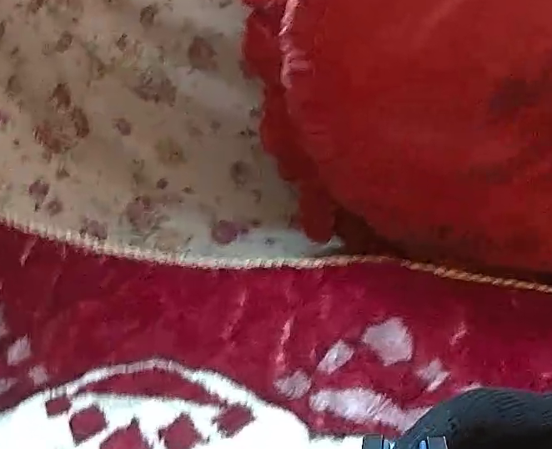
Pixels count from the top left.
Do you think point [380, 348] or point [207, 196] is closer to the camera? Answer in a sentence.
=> Of the two, point [380, 348] and point [207, 196], the one nearest the camera is point [380, 348].
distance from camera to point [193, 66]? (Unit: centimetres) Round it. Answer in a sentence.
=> The z-distance from the camera to point [193, 66] is 41 centimeters.
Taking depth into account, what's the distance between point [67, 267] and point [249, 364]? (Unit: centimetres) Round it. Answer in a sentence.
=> The real-world distance between point [67, 267] and point [249, 364] is approximately 16 centimeters.
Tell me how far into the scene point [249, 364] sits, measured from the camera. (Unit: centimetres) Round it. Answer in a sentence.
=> The estimated depth of point [249, 364] from the camera is 27 centimeters.
